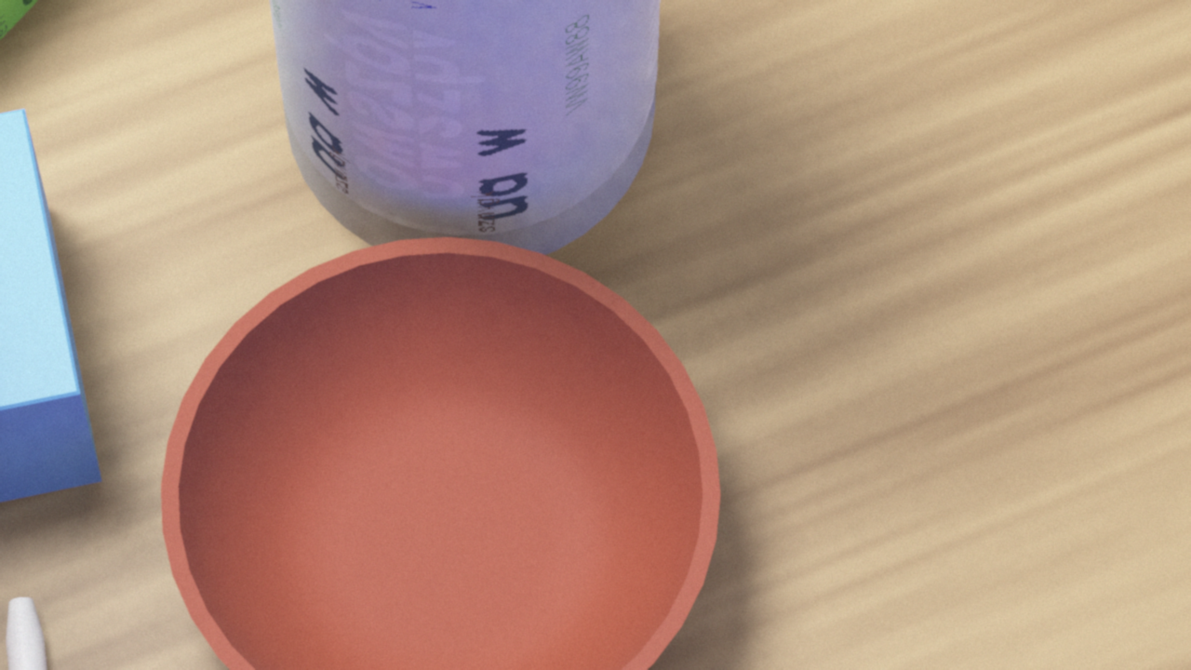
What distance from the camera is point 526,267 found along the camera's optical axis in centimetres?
79.0

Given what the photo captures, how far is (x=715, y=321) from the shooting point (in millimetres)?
817

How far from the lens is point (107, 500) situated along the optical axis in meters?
0.803

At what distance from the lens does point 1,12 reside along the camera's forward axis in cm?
83.2

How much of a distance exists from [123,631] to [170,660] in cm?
1.0

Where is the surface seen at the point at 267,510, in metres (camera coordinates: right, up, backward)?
(-0.057, -0.031, -0.793)

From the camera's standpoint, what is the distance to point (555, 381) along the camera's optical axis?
80.1cm

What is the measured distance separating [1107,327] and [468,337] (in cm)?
11.6

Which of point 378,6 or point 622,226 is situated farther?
point 622,226

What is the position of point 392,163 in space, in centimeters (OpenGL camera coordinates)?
(-3.5, 3.0, -78.6)

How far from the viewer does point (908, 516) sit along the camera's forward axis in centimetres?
80.2

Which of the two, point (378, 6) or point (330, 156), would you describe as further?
point (330, 156)

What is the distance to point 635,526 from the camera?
79.0cm

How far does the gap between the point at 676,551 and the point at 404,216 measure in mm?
80

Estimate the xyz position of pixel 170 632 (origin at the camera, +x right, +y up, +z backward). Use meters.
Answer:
(-0.074, -0.052, -0.793)

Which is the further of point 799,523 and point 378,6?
point 799,523

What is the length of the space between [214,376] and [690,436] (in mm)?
83

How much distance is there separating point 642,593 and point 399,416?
57 millimetres

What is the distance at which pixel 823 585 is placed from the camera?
2.615ft

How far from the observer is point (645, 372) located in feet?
2.584

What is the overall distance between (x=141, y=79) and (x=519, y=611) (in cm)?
12.7
